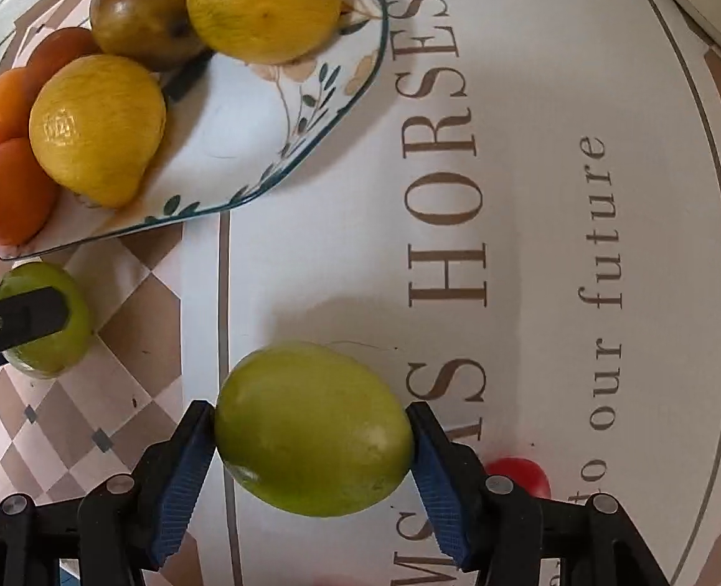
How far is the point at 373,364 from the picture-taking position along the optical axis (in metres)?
0.14

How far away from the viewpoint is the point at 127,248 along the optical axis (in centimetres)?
16.1

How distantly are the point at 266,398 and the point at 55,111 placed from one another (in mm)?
130

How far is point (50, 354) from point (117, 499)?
11.5 cm

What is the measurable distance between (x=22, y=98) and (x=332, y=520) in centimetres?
27.3

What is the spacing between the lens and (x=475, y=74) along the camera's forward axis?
0.13 meters

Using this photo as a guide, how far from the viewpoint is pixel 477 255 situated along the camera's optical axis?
0.13 meters

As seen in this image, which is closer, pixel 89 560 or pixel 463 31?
pixel 89 560

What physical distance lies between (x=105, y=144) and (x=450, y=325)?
141 millimetres

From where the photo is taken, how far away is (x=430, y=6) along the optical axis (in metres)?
0.14

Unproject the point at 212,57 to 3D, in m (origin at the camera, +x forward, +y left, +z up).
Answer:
(0.149, 0.066, 0.114)

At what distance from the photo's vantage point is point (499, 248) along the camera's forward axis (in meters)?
0.13

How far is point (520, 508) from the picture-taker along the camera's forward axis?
6.4 cm

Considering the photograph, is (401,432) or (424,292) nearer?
(401,432)

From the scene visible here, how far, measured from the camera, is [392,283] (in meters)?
0.14

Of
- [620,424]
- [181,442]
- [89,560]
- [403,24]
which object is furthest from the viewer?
[403,24]

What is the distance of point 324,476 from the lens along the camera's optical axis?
8.8 centimetres

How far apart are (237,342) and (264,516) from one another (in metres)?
0.08

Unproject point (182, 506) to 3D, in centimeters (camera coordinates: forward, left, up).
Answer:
(7.0, 3.9, -4.8)

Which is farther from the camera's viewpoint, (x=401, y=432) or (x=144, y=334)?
(x=144, y=334)

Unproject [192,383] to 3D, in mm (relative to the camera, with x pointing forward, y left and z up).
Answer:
(150, 71, -39)

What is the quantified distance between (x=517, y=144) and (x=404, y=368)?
0.09 metres

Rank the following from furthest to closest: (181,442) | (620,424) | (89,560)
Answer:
(620,424), (181,442), (89,560)
